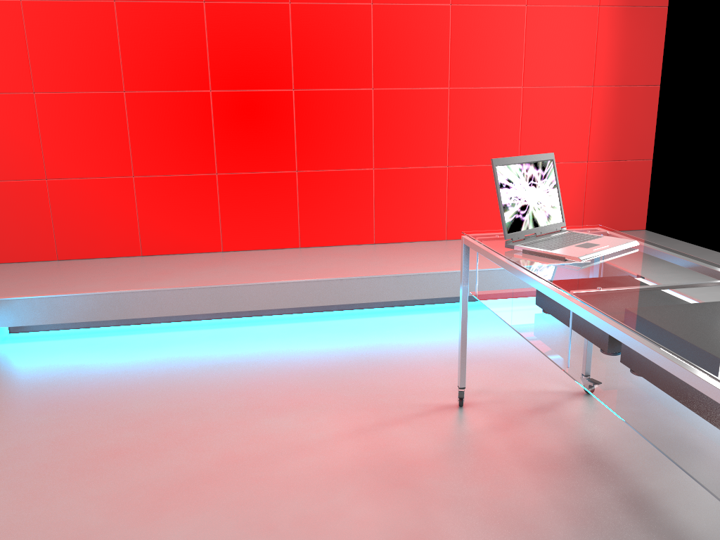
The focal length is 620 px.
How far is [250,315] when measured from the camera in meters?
3.54

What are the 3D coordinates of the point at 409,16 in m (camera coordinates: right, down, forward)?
(0.31, -1.57, 3.86)

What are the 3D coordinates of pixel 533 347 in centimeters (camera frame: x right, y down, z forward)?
(84, 38, 302)

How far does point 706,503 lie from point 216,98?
3222 mm

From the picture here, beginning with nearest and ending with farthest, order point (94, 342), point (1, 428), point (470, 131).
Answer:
point (1, 428)
point (94, 342)
point (470, 131)

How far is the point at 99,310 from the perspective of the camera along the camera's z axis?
3.19 m

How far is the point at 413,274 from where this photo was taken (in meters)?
3.43

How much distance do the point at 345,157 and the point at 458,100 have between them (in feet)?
2.70

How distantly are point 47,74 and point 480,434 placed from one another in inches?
123

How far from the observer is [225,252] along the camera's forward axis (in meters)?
4.02

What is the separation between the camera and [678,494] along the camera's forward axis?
187 centimetres

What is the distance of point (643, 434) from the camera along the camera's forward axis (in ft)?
4.20

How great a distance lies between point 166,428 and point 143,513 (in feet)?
1.67

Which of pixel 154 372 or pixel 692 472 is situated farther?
pixel 154 372

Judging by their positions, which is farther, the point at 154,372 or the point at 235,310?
the point at 235,310

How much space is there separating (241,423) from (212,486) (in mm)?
402

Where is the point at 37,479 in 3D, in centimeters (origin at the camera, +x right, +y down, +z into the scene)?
(-104, 67, 200)

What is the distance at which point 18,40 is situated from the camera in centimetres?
353

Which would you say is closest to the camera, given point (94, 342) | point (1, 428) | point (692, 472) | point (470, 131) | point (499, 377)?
point (692, 472)

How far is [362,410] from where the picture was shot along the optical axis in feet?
7.93

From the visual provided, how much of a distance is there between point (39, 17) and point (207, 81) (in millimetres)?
969

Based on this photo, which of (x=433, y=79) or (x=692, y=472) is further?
(x=433, y=79)

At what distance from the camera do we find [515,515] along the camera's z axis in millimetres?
1789
